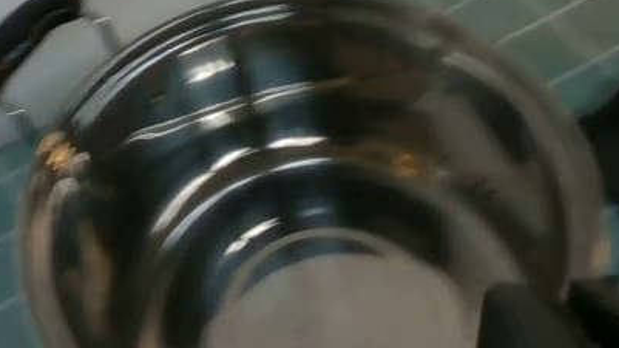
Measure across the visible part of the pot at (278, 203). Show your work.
Real size ~ 23.9 cm
Opposite edges: (19, 222), (596, 240)
Size in pixels = sqrt((596 - 19)**2 + (240 - 222)**2) = 577 px
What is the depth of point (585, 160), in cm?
39.0
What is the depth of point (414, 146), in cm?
49.2
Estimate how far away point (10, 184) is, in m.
0.611
